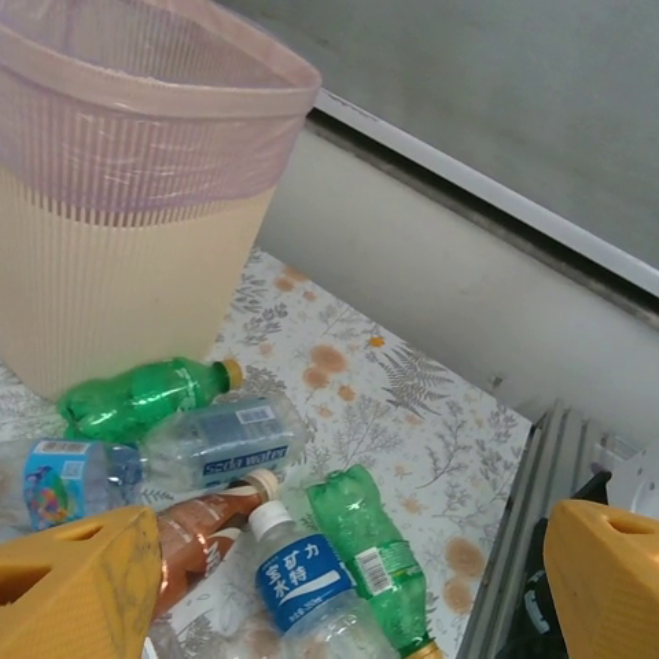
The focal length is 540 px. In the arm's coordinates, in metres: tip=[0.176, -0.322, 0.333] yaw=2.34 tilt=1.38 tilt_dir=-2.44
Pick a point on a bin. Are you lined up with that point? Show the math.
Bin: at (85, 261)
Spot straight below the gripper: below the picture
Error right in the picture ~ -0.137 m
Error up in the picture ~ 0.264 m
Picture right, in the arm's axes = (cos(yaw), sin(yaw)) = (cos(2.34), sin(2.34)) = (-0.696, 0.718)
Picture up, in the arm's axes = (-sin(yaw), cos(yaw)) = (-0.718, -0.696)
Move = error right * picture right + error up * picture up = -0.137 * (-0.696, 0.718) + 0.264 * (-0.718, -0.696) = (-0.094, -0.282) m
Goal = tip + move = (0.176, -0.322) + (-0.094, -0.282) = (0.082, -0.604) m
Distance to move = sqrt((-0.094)**2 + (-0.282)**2) = 0.297 m
Lined up (within 0.02 m)? 0.297 >= 0.02, so no
